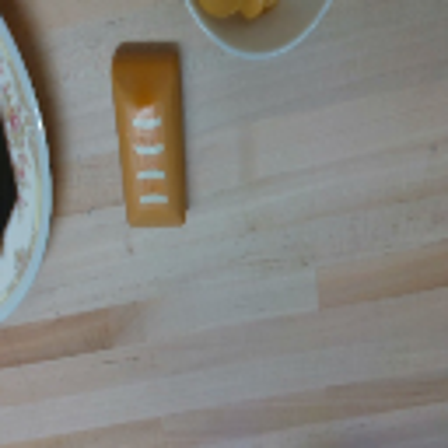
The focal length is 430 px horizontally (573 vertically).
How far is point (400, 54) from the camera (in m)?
0.32
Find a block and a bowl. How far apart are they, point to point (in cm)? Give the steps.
Block: at (148, 134), depth ≈ 31.7 cm
Bowl: at (264, 29), depth ≈ 27.7 cm
Gap across the image ≈ 9.2 cm
Depth gap = 31.7 - 27.7 = 4.0 cm
Straight-line distance = √(gap across the image² + depth gap²) = √(9.2² + 4.0²) = 10.0 cm
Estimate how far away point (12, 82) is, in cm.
31.4
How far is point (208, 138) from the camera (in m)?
0.34
